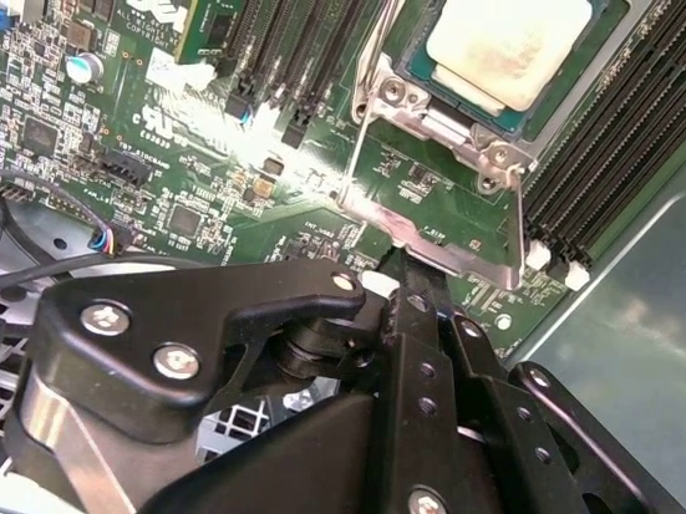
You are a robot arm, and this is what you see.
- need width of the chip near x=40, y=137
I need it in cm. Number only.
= 1.2
